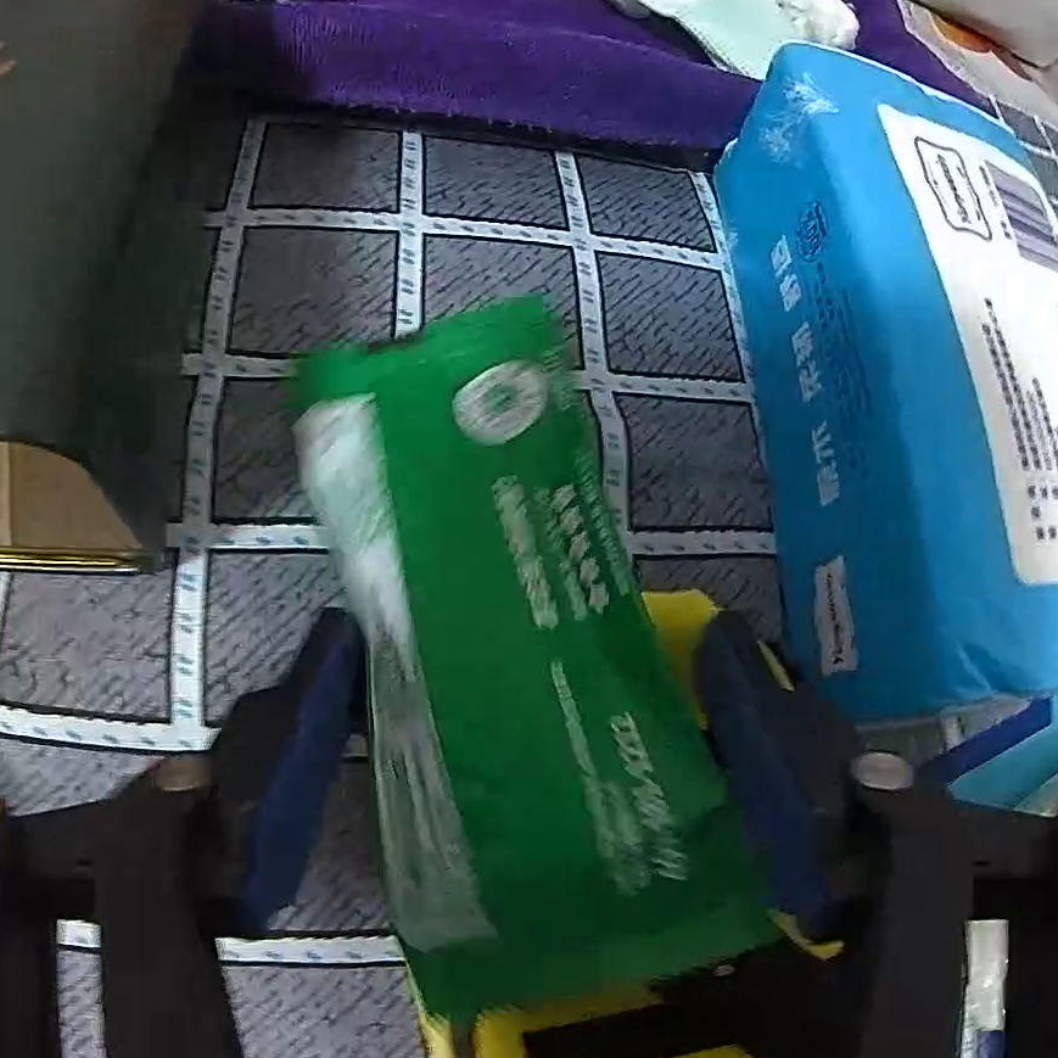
Input: What's the depth of the green tea packet near (559, 824) in this frame, in centimeters? Tell me briefly.
Output: The camera is 9.8 cm from the green tea packet near (559, 824).
Input: Measured side to side, is the green tea packet near (559, 824) larger than 7 cm? True or false?
Output: False
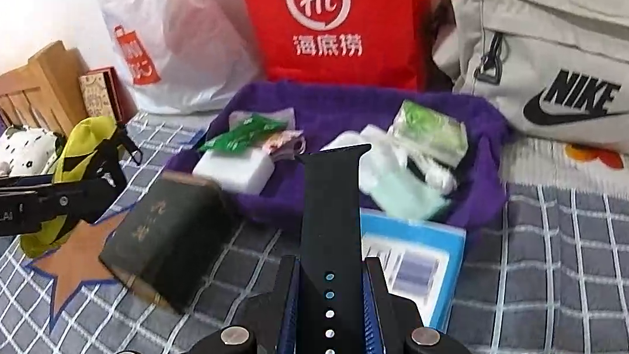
Input: What's the depth of the green packet near (431, 132) in this frame, in centimeters? Tell me briefly.
Output: The camera is 34.6 cm from the green packet near (431, 132).
